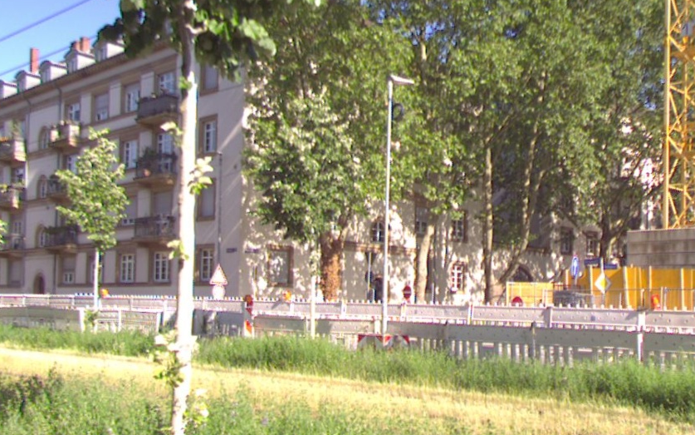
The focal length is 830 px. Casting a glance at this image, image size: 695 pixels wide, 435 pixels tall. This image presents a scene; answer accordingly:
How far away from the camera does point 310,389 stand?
1375cm

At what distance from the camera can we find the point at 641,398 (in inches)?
448

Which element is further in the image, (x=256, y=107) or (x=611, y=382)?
(x=256, y=107)

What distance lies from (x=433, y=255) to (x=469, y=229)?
401 cm

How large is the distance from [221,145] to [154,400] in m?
30.3

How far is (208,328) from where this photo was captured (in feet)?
76.7

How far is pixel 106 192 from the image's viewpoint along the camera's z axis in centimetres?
2631

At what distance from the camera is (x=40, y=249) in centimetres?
5649

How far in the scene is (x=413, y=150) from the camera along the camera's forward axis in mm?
36140

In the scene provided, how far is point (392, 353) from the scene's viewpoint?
1554 centimetres

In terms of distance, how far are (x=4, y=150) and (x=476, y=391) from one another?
53.1 metres

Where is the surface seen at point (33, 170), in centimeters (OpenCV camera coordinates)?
(-2070, -292, 5732)

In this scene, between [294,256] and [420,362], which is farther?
[294,256]

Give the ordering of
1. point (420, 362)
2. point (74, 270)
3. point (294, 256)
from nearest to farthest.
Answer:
point (420, 362), point (294, 256), point (74, 270)

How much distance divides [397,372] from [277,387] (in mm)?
2195

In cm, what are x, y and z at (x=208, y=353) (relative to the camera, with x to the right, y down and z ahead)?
(-314, 303, 1910)

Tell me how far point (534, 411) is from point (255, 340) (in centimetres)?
957

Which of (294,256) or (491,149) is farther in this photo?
(294,256)

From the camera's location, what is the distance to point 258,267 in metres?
40.7

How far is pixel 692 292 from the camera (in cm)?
3044

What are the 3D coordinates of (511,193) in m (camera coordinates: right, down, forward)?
(10.97, -1.54, 54.52)

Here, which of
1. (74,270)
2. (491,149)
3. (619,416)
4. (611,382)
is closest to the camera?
(619,416)

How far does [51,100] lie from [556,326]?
4625 centimetres
